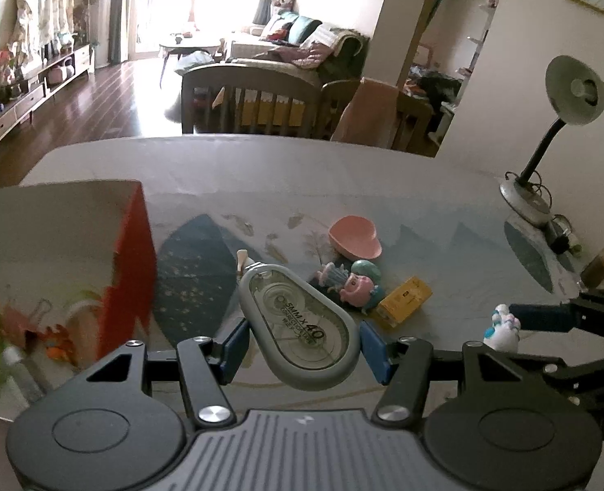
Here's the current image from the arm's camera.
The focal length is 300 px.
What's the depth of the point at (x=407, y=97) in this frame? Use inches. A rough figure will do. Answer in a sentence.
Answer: The point at (x=407, y=97) has a depth from the camera of 39 in.
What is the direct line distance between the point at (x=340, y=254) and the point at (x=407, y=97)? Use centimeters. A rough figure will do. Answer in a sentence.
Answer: The straight-line distance between the point at (x=340, y=254) and the point at (x=407, y=97) is 89 cm.
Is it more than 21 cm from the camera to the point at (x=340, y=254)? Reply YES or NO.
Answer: YES
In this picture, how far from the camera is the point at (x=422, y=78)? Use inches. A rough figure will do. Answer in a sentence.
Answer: In camera coordinates, the point at (x=422, y=78) has a depth of 115 in.
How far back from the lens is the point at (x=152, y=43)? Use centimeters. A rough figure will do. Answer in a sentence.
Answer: From the lens, the point at (x=152, y=43) is about 342 cm away.
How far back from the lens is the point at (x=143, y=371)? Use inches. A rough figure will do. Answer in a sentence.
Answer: The estimated depth of the point at (x=143, y=371) from the camera is 3 in.
